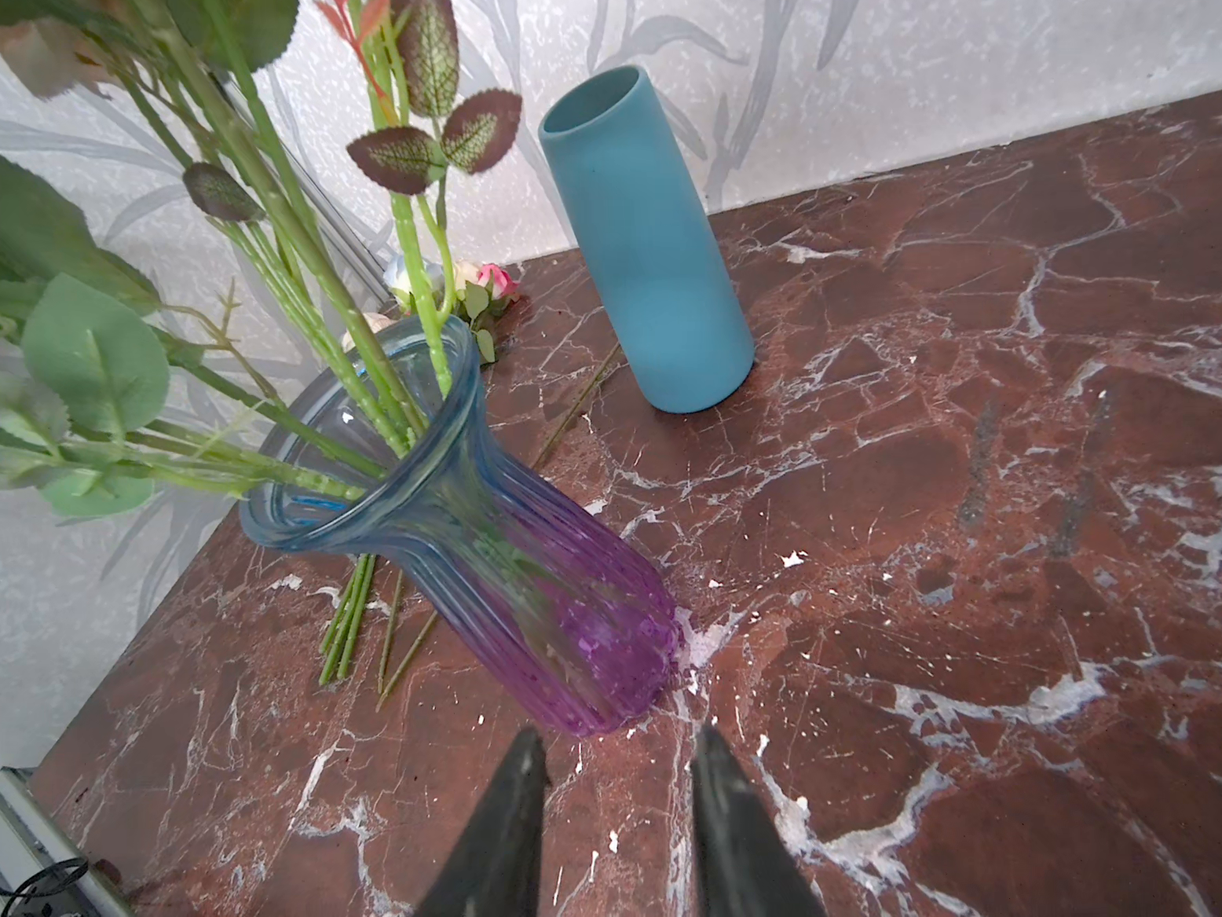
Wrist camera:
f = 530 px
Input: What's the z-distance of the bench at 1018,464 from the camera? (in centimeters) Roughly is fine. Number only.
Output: 30
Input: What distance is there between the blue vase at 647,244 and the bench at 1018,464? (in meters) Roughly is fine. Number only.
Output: 0.25
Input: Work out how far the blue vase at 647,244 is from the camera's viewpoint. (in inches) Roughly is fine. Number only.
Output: 13
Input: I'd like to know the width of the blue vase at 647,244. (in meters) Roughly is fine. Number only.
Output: 0.08
